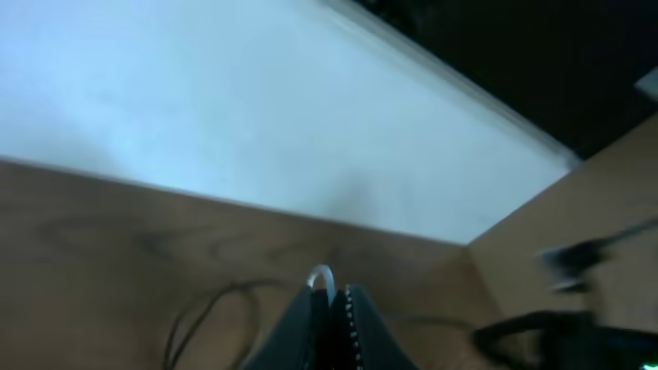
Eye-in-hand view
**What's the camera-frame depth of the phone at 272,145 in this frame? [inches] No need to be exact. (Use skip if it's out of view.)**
skip

